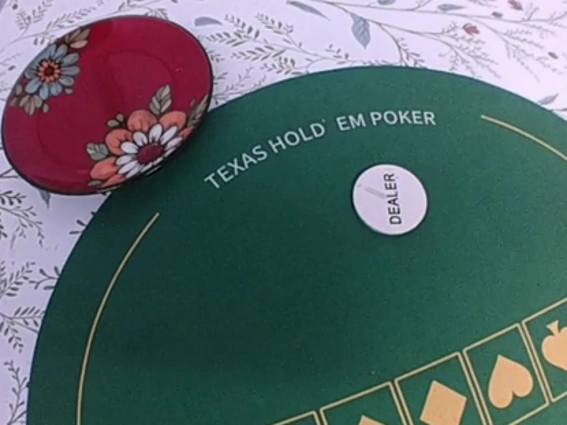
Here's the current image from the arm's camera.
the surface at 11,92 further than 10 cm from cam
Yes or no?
Yes.

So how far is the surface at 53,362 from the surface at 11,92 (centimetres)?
Approx. 20.3 cm.

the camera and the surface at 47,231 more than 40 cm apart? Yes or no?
No.

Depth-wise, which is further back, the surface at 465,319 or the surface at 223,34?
The surface at 223,34.

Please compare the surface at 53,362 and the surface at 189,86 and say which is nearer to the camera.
The surface at 53,362.

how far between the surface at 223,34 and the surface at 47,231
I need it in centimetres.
Approx. 19.7 cm.

